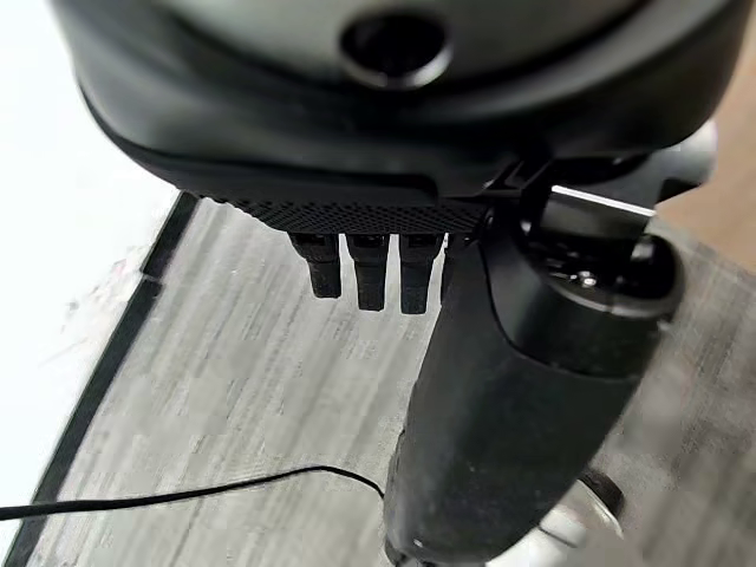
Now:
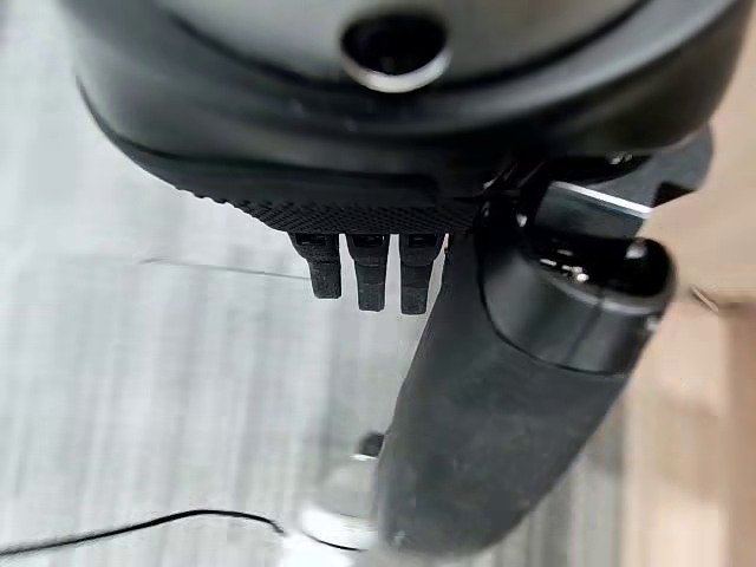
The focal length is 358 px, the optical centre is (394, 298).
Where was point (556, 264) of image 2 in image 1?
on the gripper
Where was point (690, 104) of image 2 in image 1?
on the gripper
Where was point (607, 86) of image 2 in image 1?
on the gripper
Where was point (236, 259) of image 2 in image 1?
hidden
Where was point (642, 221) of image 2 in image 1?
on the gripper
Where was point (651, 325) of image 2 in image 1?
on the gripper
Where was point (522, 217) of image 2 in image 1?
on the gripper
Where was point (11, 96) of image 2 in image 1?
hidden
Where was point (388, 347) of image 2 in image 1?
hidden
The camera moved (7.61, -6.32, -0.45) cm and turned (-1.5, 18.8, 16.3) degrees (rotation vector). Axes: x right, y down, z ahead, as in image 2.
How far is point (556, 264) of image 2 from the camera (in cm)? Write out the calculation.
In image 1: it moves with the camera, so can't triangulate
Depth ≈ 6.2 cm
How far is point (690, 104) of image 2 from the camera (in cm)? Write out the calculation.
In image 1: it moves with the camera, so can't triangulate
Depth ≈ 4.8 cm
